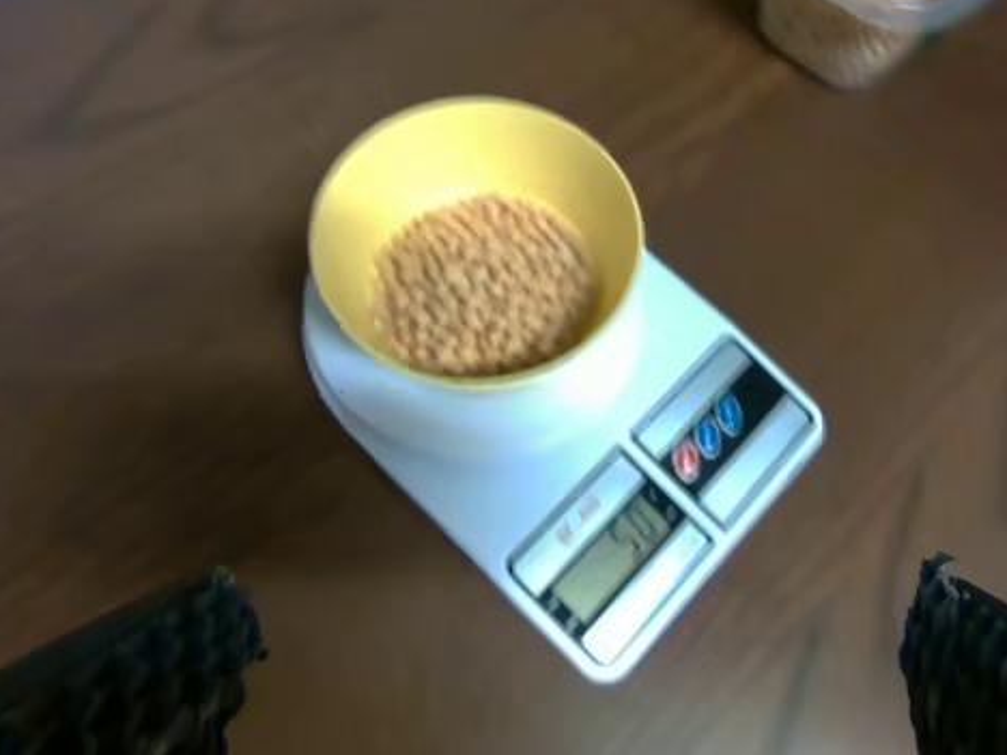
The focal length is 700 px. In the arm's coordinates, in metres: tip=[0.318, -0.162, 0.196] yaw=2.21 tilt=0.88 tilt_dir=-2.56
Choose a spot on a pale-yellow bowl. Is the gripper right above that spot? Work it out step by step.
Pale-yellow bowl: pixel (467, 145)
Going straight down, the gripper lands at: (544, 658)
Error right in the image ≈ -0.039 m
Error up in the image ≈ 0.192 m
Image right, in the arm's axes = (cos(yaw), sin(yaw)) = (cos(2.21), sin(2.21)) = (-0.597, 0.803)
Image up, in the arm's axes = (-sin(yaw), cos(yaw)) = (-0.803, -0.597)
Move = error right · image right + error up · image up = -0.039 · (-0.597, 0.803) + 0.192 · (-0.803, -0.597) = (-0.131, -0.146) m
Goal = tip + move = (0.318, -0.162) + (-0.131, -0.146) = (0.187, -0.308) m
Length of the move = √((-0.131)² + (-0.146)²) = 0.196 m
Lined up (within 0.02 m)? 0.196 ≥ 0.02, so no
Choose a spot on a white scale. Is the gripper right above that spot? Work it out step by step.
White scale: pixel (603, 521)
Going straight down, the gripper lands at: (544, 658)
Error right in the image ≈ 0.022 m
Error up in the image ≈ 0.051 m
Image right, in the arm's axes = (cos(yaw), sin(yaw)) = (cos(2.21), sin(2.21)) = (-0.597, 0.803)
Image up, in the arm's axes = (-sin(yaw), cos(yaw)) = (-0.803, -0.597)
Move = error right · image right + error up · image up = 0.022 · (-0.597, 0.803) + 0.051 · (-0.803, -0.597) = (-0.054, -0.013) m
Goal = tip + move = (0.318, -0.162) + (-0.054, -0.013) = (0.264, -0.175) m
Length of the move = √((-0.054)² + (-0.013)²) = 0.056 m
Lined up (within 0.02 m)? 0.056 ≥ 0.02, so no
